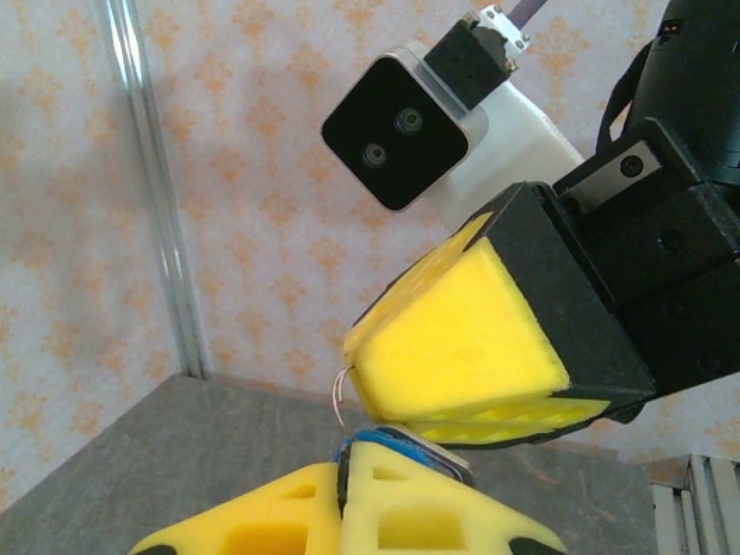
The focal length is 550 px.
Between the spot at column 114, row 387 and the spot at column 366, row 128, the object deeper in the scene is the spot at column 114, row 387.
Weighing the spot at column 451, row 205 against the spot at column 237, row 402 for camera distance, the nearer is the spot at column 451, row 205.
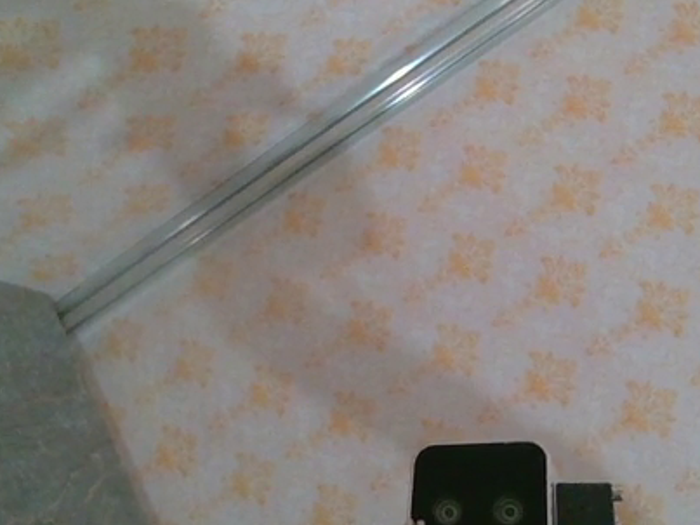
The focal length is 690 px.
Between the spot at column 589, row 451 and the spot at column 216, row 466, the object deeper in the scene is the spot at column 216, row 466.
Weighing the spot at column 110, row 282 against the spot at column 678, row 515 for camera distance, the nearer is the spot at column 678, row 515.
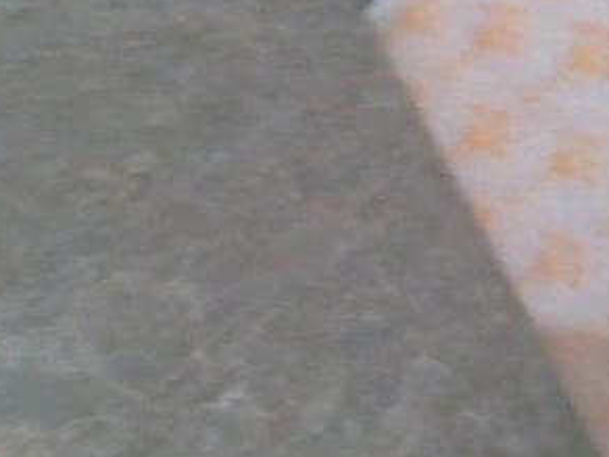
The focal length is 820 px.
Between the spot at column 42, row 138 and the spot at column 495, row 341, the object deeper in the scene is the spot at column 495, row 341.
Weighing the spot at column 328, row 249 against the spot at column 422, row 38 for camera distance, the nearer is the spot at column 328, row 249.
